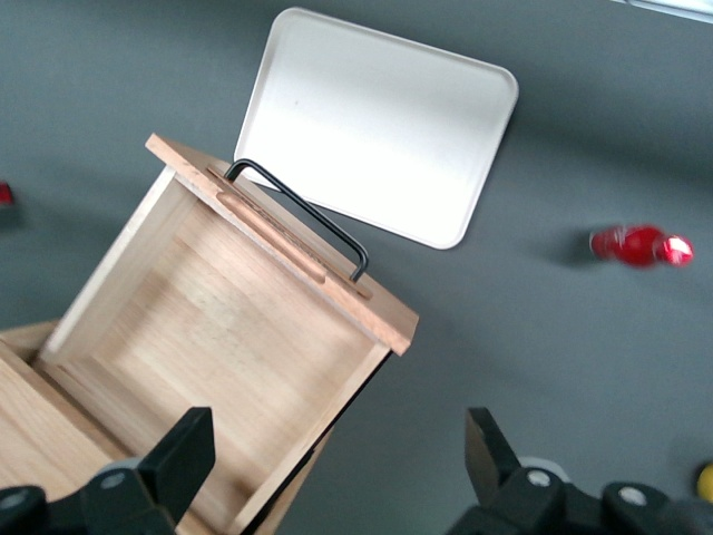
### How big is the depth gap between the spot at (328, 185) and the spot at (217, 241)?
0.201 m

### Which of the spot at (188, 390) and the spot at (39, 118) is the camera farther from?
the spot at (39, 118)

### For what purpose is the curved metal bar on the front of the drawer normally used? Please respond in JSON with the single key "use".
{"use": "pulling the drawer open and pushing it closed"}

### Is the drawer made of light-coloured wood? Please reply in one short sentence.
Yes, the drawer is made of light-coloured wood.

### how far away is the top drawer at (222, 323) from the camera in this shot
0.478 m

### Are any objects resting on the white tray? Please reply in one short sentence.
No, the white tray is empty.

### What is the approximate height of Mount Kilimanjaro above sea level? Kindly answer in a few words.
Approximately 5,895 metres

